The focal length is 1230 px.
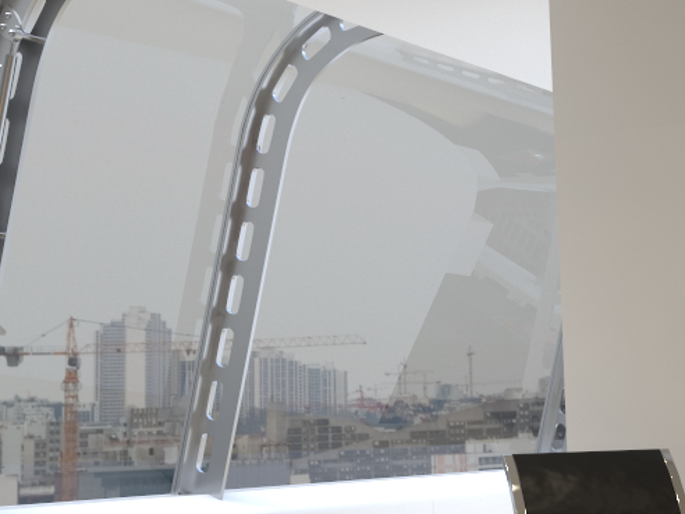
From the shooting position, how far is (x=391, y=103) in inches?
293

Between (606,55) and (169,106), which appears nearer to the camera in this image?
(606,55)

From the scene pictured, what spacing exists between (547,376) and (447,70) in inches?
117

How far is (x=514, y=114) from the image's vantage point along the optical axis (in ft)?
26.7

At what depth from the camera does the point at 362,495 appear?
7.41m

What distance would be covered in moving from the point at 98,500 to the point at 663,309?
3.26 metres

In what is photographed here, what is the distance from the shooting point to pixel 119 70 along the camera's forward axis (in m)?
6.16

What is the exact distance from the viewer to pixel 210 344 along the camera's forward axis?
6.89m

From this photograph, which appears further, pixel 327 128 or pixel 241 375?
pixel 327 128

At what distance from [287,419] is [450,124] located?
6.98 feet

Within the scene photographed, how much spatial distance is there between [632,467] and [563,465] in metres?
0.26

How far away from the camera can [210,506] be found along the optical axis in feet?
21.7

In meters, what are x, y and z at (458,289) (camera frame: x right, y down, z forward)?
(0.79, 0.22, 8.38)

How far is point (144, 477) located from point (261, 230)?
146 centimetres

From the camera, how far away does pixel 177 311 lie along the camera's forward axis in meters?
6.72

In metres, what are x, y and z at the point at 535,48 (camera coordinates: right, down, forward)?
(0.95, -1.03, 6.05)

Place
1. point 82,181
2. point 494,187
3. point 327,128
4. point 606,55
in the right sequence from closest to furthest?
point 606,55 < point 82,181 < point 327,128 < point 494,187

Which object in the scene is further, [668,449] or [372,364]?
[372,364]

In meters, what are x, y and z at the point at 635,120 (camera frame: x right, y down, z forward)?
(1.16, -0.54, 4.82)

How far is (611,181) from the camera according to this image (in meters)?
4.85

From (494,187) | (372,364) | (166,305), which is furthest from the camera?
(494,187)

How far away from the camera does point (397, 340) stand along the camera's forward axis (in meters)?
8.03

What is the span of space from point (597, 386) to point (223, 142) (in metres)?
2.78
